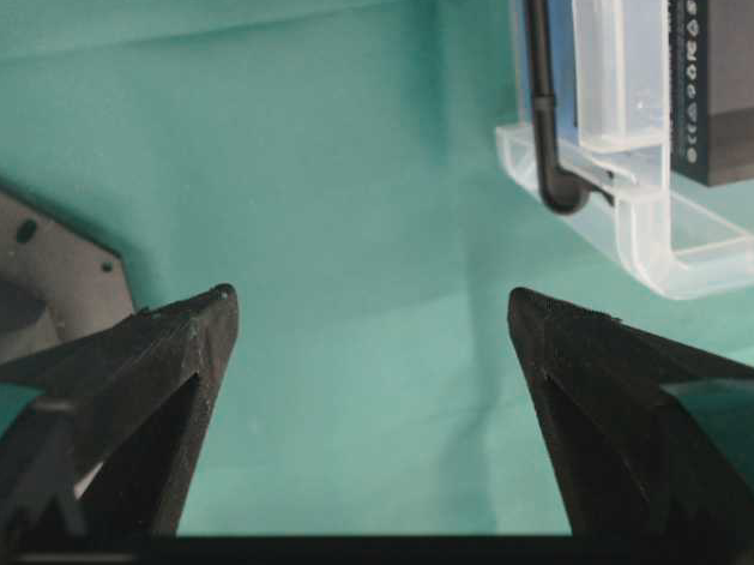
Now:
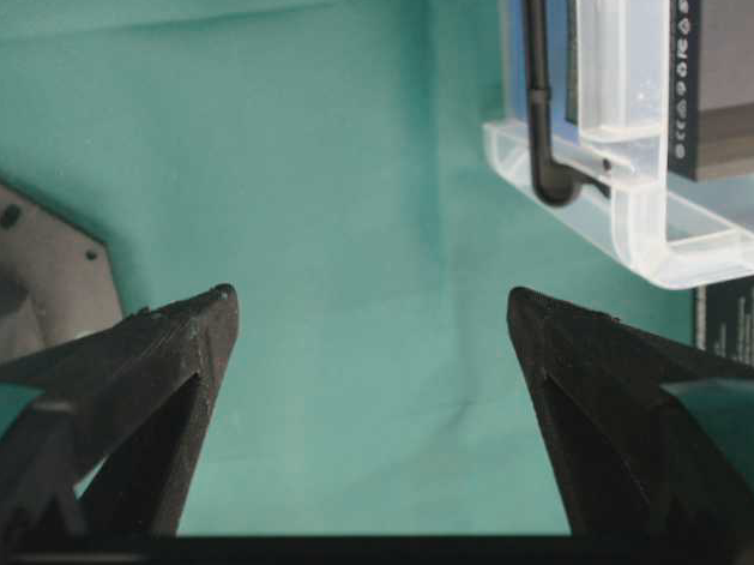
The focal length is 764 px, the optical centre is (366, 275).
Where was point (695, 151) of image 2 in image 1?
[707, 156]
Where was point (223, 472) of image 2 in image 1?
[243, 477]
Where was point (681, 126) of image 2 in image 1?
[692, 130]
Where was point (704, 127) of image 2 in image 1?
[715, 132]
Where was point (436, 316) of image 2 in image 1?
[452, 321]
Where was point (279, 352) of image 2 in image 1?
[295, 358]
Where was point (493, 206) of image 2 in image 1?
[507, 211]
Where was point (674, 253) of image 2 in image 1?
[681, 263]
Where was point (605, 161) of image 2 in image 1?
[608, 170]
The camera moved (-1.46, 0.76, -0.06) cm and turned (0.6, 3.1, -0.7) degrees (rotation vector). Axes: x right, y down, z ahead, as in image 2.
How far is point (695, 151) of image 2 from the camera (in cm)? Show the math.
Match in image 1: (707, 156)
Lens distortion: small
Corrected for the turn = (707, 156) rotated by (-0.6, -3.1, 0.7) degrees = (659, 171)
Parallax in x = 659 - 695 = -36 px
Pixels from centre = 659 - 366 = 293 px
Depth = (focal length * move right - pixels from centre * move ahead) / parallax = (764 * (-1.46) - 293 * (-0.06)) / (-36) = (-1115.44 - (-17.58)) / (-36) = -1097.86 / (-36) = 30.5 cm
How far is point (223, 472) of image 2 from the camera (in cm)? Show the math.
Match in image 1: (243, 477)
Lens distortion: small
Corrected for the turn = (243, 477) rotated by (-0.6, -3.1, 0.7) degrees = (197, 486)
Parallax in x = 197 - 223 = -26 px
Pixels from centre = 197 - 366 = -169 px
Depth = (focal length * move right - pixels from centre * move ahead) / parallax = (764 * (-1.46) - (-169) * (-0.06)) / (-26) = (-1115.44 - 10.14) / (-26) = -1125.58 / (-26) = 43.3 cm
